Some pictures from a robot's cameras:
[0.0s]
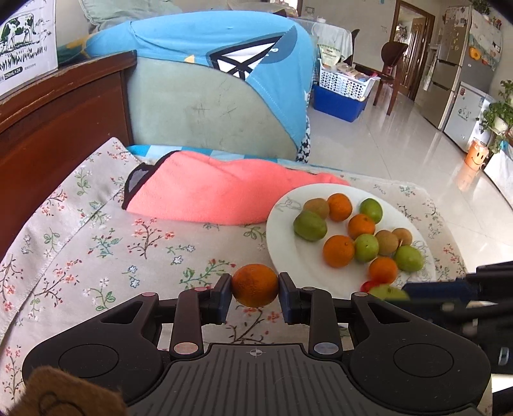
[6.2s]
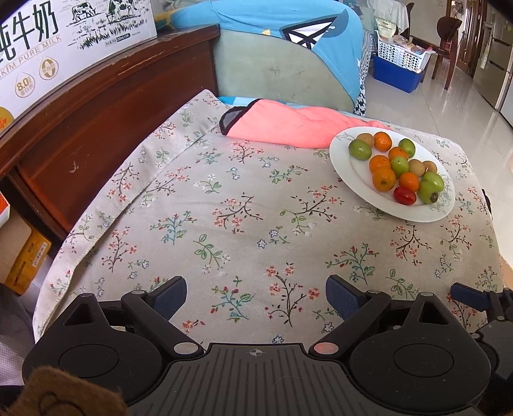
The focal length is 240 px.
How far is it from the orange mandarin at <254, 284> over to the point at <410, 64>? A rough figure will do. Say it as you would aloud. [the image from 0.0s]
five thousand three hundred twenty-four millimetres

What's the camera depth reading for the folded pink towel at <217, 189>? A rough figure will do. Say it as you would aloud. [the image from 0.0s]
two hundred sixty-eight millimetres

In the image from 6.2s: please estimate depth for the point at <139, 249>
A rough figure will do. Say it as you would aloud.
two hundred fifty-three millimetres

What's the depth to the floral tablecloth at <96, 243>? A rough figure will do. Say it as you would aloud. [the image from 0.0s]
two hundred twenty-three millimetres

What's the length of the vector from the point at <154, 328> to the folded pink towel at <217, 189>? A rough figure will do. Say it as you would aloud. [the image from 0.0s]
two hundred four millimetres

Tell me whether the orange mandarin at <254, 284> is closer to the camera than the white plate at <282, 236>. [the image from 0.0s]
yes

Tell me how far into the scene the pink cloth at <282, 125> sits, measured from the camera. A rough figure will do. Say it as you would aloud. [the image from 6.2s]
three hundred fifty-six millimetres

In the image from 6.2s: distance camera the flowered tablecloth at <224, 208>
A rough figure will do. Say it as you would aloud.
two hundred seventy-nine millimetres

